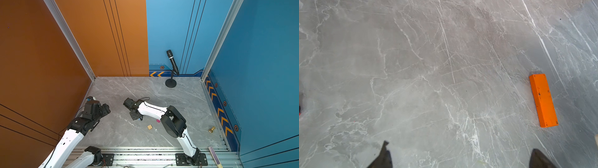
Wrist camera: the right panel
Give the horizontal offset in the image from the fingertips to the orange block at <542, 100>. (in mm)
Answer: From here, 145 millimetres right.
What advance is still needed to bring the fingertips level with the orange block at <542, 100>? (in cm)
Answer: Still 19.1 centimetres.
